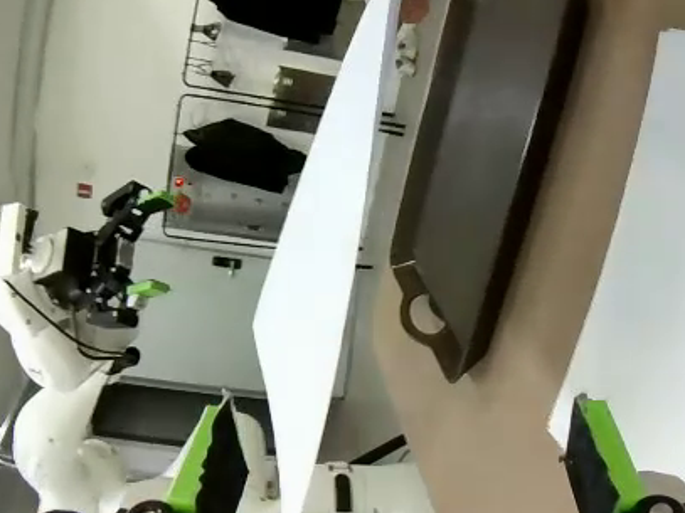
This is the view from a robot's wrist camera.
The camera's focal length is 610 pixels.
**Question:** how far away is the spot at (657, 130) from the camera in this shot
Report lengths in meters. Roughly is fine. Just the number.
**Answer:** 0.34

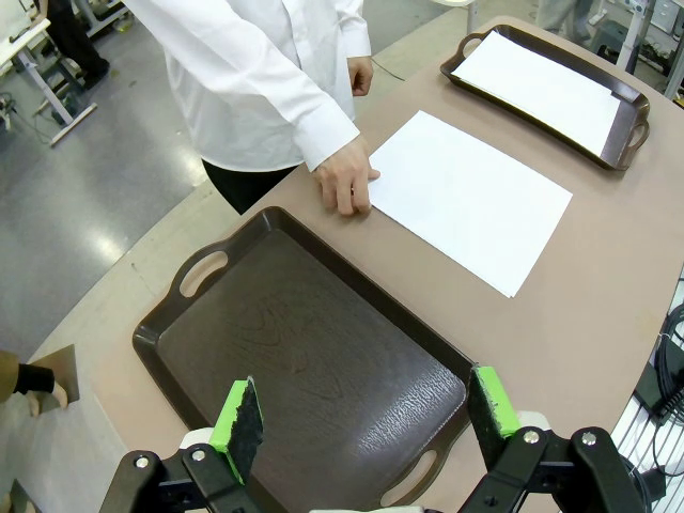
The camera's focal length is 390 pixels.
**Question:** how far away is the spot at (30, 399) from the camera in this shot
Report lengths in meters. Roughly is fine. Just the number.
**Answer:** 1.26

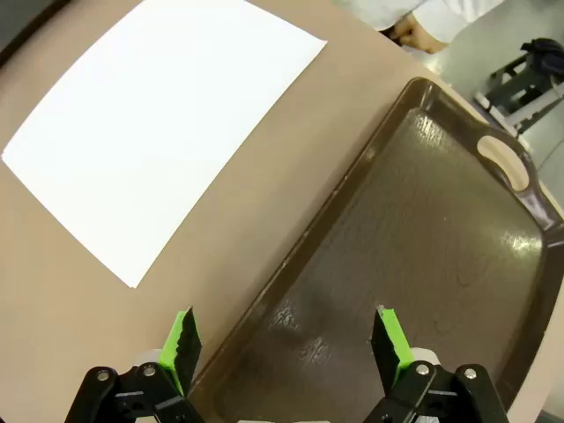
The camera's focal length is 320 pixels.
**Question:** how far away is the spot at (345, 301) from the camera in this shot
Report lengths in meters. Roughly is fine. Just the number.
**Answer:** 0.25

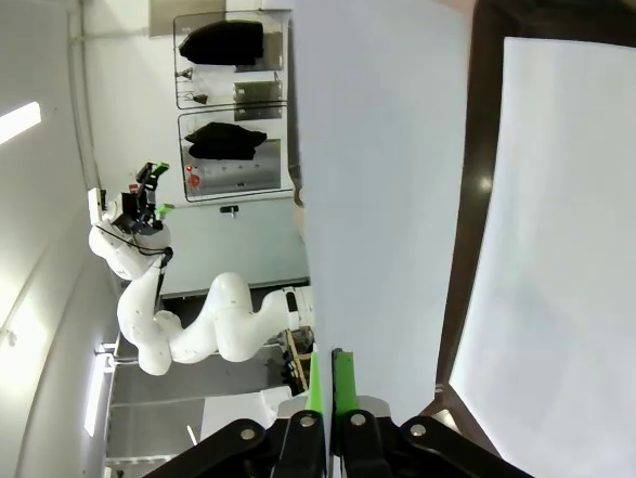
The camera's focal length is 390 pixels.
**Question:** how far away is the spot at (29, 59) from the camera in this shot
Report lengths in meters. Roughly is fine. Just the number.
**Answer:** 2.40

